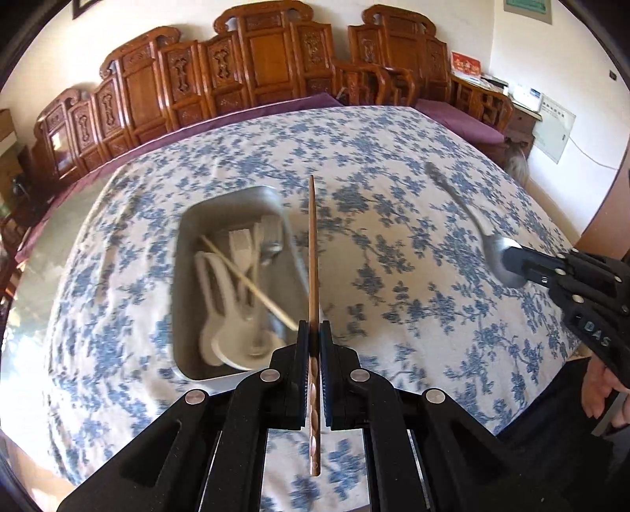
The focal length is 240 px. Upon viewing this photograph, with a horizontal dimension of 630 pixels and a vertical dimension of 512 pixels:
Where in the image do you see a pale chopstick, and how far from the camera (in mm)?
(248,282), 231 mm

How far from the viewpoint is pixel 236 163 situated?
1.387 feet

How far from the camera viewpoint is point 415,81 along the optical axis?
639mm

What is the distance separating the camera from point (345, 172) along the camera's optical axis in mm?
379

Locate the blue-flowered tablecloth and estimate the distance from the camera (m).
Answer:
(414, 315), 0.225 m

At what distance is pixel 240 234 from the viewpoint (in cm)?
26.7

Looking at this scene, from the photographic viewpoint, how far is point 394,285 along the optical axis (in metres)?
0.247

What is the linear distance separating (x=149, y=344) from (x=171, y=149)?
551 mm

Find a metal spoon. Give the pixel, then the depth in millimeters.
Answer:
[495, 251], 142 millimeters

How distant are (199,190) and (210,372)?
0.304 meters

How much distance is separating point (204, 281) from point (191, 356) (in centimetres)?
9.4

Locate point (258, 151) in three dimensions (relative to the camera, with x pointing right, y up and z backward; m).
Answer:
(-0.115, 0.240, -0.448)

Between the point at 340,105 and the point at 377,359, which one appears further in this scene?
the point at 340,105

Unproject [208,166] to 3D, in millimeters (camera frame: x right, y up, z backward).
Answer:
(-215, 204, -425)

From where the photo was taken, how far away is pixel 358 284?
0.251m

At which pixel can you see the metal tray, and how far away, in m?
(185, 244), 0.248 m

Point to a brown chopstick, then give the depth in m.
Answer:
(312, 252), 0.153 m

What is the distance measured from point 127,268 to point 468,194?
0.560 metres

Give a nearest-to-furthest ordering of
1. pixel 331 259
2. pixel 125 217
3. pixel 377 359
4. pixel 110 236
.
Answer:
pixel 377 359 < pixel 331 259 < pixel 110 236 < pixel 125 217

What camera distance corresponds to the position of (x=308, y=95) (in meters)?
1.063

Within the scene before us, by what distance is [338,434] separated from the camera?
16.4cm

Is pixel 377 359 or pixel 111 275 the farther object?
pixel 111 275
